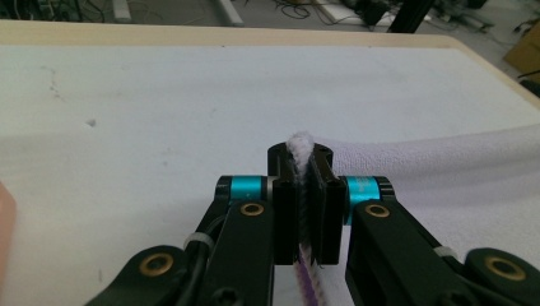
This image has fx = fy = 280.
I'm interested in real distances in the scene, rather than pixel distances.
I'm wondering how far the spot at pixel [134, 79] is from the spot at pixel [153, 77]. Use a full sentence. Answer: Measured in 3D, the distance from the spot at pixel [153, 77] to the spot at pixel [134, 79] is 0.6 in.
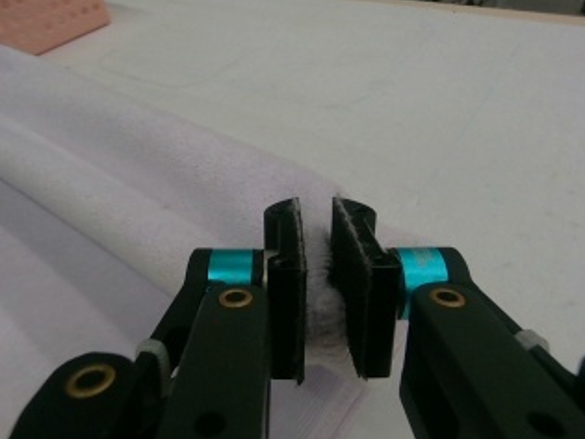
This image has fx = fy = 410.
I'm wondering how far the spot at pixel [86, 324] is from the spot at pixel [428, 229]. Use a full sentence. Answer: Measured in 3D, the distance from the spot at pixel [428, 229] to the spot at pixel [86, 324] is 6.6 in.
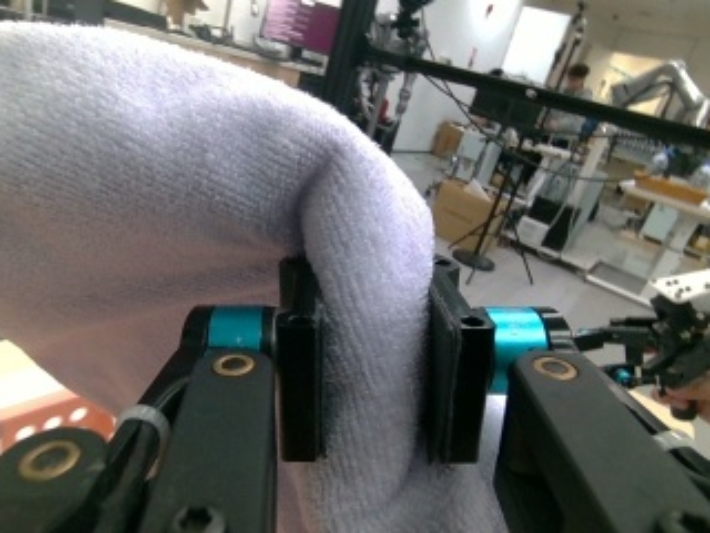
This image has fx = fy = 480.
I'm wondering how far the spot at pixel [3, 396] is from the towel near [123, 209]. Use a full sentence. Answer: Measured in 3D, the distance from the towel near [123, 209] to the spot at pixel [3, 396] is 15.3 in.
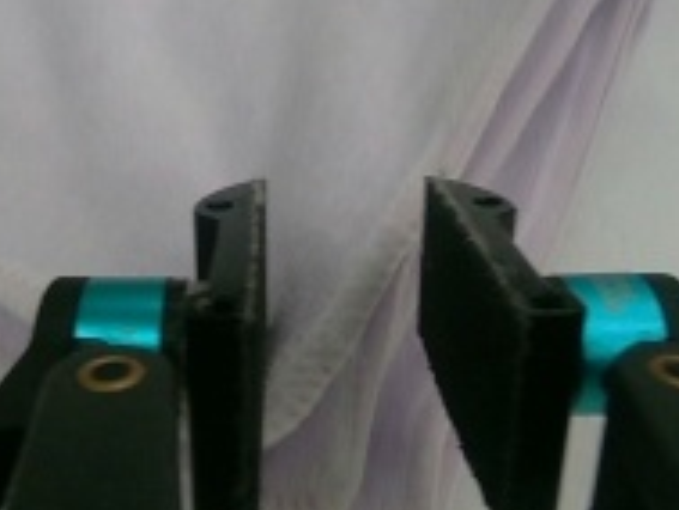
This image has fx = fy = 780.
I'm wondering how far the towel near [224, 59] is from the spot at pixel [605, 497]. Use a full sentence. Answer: Measured in 3D, the distance from the spot at pixel [605, 497] to the towel near [224, 59] is 4.7 in.
